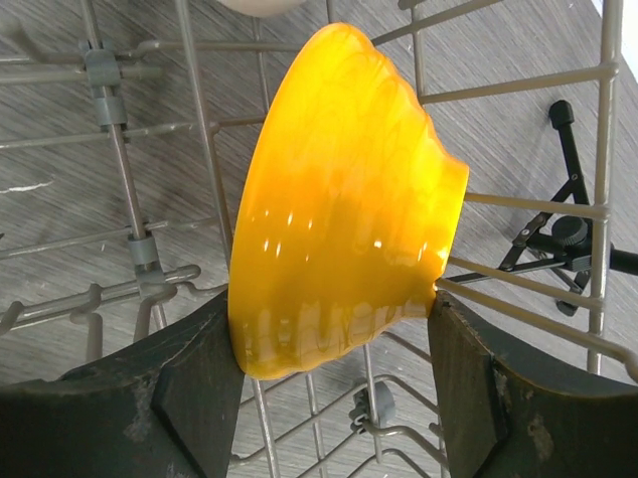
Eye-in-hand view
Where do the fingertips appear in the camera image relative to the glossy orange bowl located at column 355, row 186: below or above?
below

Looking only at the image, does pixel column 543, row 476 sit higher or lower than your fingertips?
lower

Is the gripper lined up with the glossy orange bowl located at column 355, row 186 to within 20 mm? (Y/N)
N

